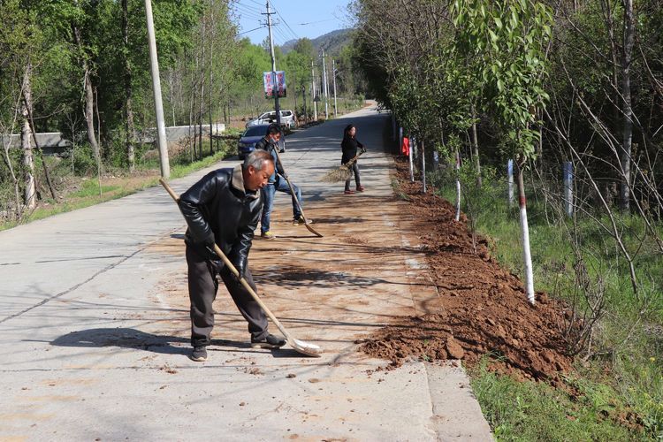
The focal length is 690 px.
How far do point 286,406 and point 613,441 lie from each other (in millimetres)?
2074

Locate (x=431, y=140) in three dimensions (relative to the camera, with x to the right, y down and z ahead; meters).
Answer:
(2.19, -1.77, 15.06)

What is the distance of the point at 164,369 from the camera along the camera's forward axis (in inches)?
203

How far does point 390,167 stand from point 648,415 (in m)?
18.7

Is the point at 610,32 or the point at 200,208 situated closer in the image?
the point at 200,208

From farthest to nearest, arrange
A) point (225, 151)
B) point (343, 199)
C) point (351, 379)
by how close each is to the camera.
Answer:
1. point (225, 151)
2. point (343, 199)
3. point (351, 379)

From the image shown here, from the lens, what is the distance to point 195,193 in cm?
505

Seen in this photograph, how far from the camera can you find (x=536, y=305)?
6.46m

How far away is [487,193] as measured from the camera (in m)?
10.3

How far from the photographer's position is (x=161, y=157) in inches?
873

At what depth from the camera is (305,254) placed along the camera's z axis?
9.51 metres

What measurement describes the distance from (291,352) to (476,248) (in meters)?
4.12

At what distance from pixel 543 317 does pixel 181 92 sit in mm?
39273

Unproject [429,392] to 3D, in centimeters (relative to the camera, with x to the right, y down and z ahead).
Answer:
(65, 114, 457)

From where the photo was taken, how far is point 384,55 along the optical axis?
2491 centimetres

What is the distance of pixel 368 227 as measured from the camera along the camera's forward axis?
11508 mm

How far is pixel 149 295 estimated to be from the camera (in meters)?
7.45

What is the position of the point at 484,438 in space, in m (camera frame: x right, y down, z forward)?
(0.87, 1.23, 3.91)

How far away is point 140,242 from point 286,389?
22.6 feet

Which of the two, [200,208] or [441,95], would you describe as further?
[441,95]

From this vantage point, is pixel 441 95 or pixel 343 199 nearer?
pixel 441 95

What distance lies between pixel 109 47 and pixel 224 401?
2992 cm

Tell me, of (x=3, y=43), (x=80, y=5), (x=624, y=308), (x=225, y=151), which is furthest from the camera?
(x=225, y=151)
